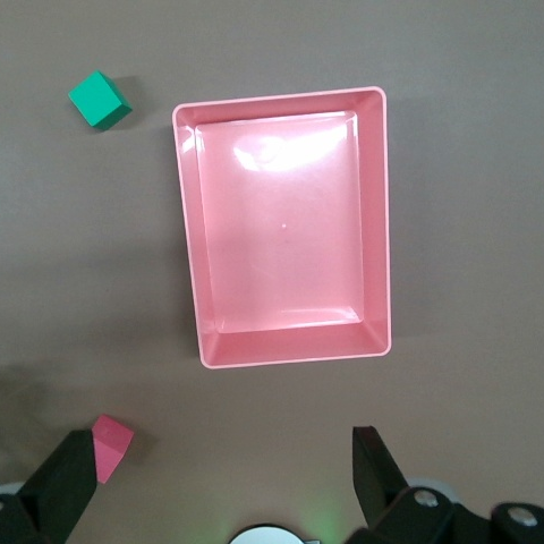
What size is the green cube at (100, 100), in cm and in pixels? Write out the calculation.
Physical size ≈ 5.3 cm
Edges: (83, 114), (117, 88)
Size in pixels = sqrt((117 - 83)^2 + (114 - 88)^2) = 43 px
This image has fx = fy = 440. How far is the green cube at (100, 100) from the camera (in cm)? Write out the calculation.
Distance from the camera = focal length * physical size / size in pixels = 440 * 5.3 / 43 = 54.2 cm
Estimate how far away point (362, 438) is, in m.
0.139
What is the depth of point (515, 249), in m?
0.615
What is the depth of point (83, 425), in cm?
69.0
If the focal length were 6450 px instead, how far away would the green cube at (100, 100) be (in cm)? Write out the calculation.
Distance from the camera = focal length * physical size / size in pixels = 6450 * 5.3 / 43 = 795.0 cm
